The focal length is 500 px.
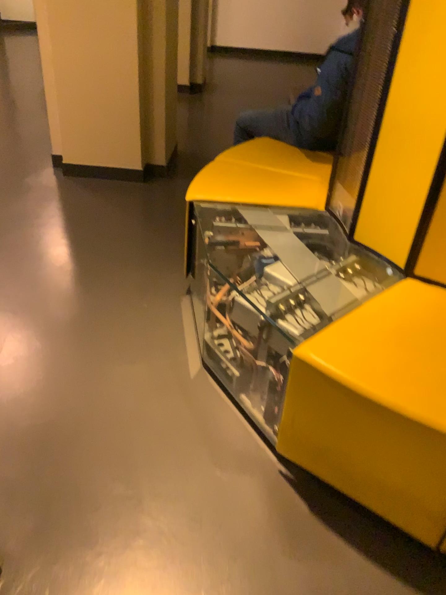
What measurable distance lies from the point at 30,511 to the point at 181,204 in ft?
7.13

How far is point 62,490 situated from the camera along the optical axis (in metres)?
1.48

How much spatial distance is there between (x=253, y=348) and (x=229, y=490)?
444 millimetres

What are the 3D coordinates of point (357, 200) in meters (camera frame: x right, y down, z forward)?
(0.50, -0.33, 1.81)

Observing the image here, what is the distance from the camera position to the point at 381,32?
1.66 m

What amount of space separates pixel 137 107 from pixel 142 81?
0.16m

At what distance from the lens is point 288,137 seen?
2686 millimetres

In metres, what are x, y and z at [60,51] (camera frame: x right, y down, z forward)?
(-0.99, -1.48, 3.06)

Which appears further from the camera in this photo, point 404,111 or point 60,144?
point 60,144

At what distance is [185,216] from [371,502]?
139cm

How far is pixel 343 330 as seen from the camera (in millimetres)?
1410

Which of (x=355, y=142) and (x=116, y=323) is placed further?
(x=116, y=323)

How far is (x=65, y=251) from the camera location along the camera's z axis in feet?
8.68

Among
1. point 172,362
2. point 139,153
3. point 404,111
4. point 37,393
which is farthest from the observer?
point 139,153

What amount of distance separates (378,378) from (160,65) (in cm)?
258

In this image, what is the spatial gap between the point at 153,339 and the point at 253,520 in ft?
2.90

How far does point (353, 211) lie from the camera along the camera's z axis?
1905mm

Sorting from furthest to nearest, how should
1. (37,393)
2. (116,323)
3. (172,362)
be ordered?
1. (116,323)
2. (172,362)
3. (37,393)

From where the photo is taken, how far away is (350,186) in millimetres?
1932

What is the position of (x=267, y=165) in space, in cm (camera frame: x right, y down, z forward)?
(23, -63, 249)

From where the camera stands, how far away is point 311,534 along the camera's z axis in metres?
1.43

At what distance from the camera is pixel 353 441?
4.28ft
